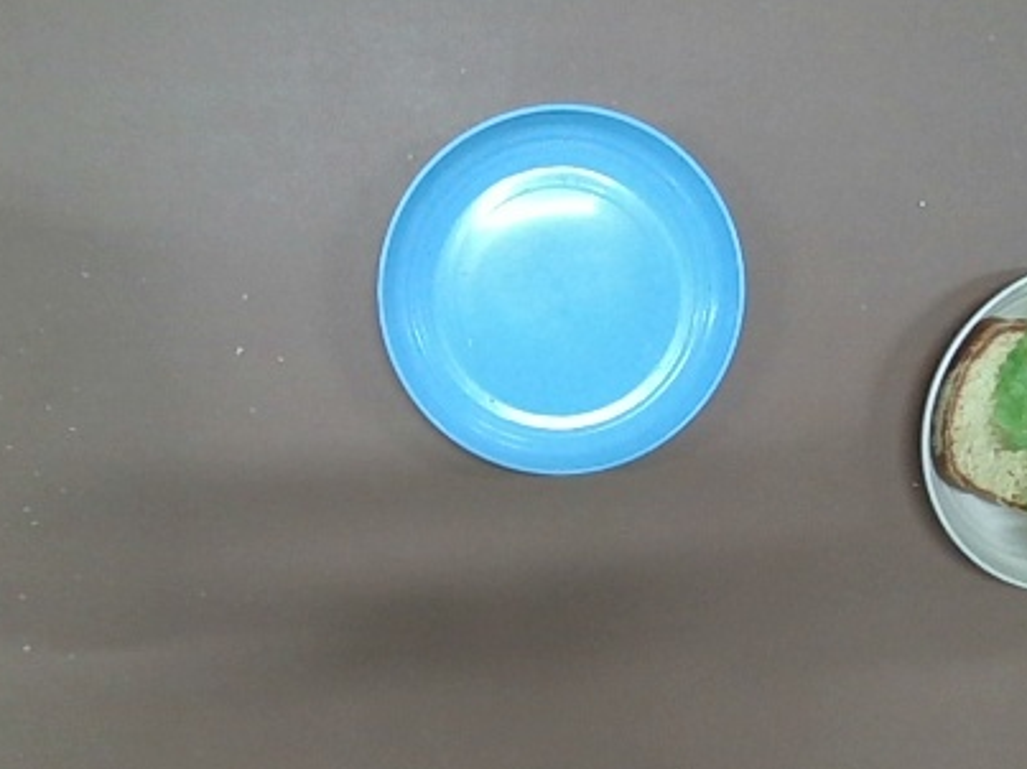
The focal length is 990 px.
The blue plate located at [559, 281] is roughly 19.9 centimeters across.
